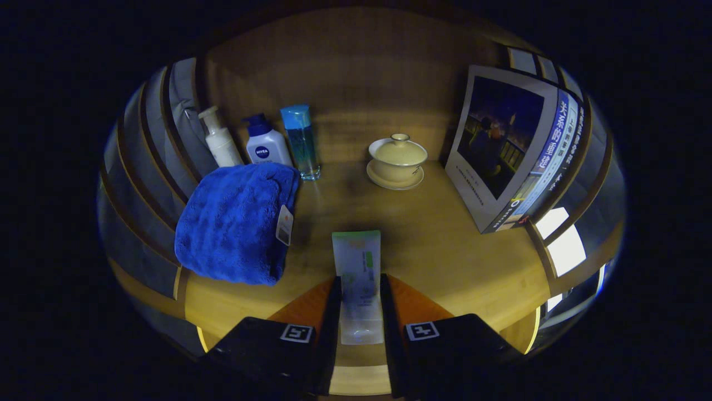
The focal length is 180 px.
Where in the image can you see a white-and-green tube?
(359, 279)

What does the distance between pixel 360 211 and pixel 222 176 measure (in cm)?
21.6

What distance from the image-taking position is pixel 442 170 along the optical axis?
312 millimetres

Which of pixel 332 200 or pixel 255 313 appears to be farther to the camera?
pixel 332 200

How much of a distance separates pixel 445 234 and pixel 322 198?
0.595 feet

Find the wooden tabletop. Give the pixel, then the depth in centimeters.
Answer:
(445, 250), 19.9 centimeters

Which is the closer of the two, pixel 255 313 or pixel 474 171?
pixel 255 313

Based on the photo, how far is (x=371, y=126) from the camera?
0.882 ft

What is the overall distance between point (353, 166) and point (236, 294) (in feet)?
0.961

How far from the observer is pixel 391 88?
214 millimetres

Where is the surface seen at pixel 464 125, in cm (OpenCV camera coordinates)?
(16.1, -14.8, 22.3)

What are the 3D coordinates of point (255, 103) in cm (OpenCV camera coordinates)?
(-16.8, -19.0, 20.4)

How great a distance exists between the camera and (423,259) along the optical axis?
0.193 m

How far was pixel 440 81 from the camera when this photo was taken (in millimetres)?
195

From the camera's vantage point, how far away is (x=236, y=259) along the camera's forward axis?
0.463ft

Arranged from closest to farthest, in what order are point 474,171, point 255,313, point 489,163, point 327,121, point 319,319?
point 319,319 → point 255,313 → point 489,163 → point 474,171 → point 327,121

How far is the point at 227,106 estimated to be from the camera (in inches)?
7.53

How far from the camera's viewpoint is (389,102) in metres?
0.233

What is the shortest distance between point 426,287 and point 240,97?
0.401 meters
